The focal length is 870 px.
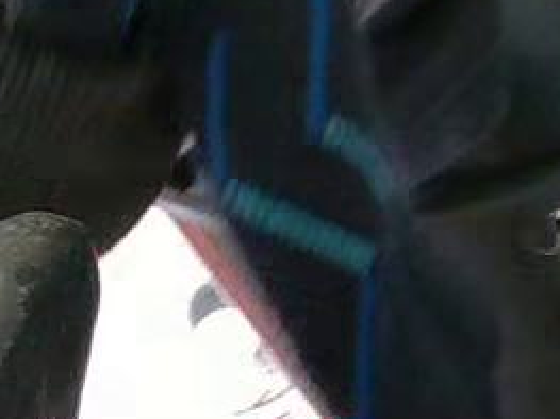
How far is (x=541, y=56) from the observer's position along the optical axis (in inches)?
14.02

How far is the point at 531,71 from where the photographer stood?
356mm

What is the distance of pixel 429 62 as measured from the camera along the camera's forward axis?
1.066ft

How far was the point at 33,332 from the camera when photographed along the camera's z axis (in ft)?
0.235

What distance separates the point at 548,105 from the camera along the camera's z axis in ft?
1.213

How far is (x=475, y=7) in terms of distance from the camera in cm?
32.7

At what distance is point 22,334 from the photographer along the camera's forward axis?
0.070 meters

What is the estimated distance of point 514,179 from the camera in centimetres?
37.6

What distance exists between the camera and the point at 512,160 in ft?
1.237
